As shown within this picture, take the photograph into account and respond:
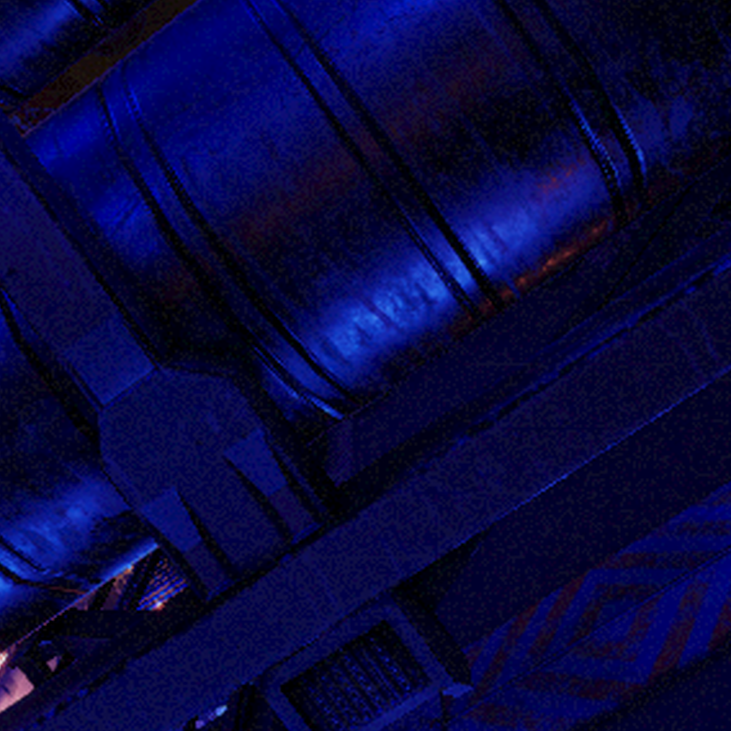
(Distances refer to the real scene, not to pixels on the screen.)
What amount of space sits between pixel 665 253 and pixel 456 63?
4.86 ft

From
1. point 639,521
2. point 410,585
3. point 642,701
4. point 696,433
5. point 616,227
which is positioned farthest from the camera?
point 696,433

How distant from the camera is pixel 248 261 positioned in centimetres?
204

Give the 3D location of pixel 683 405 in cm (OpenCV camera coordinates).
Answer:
(170, 16, 477)

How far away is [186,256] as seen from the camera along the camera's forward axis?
6.66 ft

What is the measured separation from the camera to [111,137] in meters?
2.08

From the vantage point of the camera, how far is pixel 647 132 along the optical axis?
2065mm

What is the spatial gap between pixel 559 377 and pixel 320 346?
0.64m

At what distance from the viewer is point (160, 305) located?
6.77ft

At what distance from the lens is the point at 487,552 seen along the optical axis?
15.7ft

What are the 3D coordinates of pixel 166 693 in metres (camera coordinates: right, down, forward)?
(-0.47, 0.73, 2.05)

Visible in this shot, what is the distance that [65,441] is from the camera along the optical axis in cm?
216

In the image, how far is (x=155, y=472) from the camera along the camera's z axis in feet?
6.31

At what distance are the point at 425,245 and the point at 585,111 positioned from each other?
1.66 feet

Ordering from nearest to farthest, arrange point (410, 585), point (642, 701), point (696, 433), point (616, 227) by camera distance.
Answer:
1. point (410, 585)
2. point (616, 227)
3. point (642, 701)
4. point (696, 433)

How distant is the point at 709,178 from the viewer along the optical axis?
335 cm

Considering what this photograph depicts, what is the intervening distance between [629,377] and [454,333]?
25.5 inches

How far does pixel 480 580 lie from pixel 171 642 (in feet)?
9.27

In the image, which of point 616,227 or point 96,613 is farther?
point 96,613

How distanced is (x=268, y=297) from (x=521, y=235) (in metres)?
0.67

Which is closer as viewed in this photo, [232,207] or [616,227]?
[232,207]

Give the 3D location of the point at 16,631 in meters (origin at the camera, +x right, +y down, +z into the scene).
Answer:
(-1.09, 0.80, 2.65)
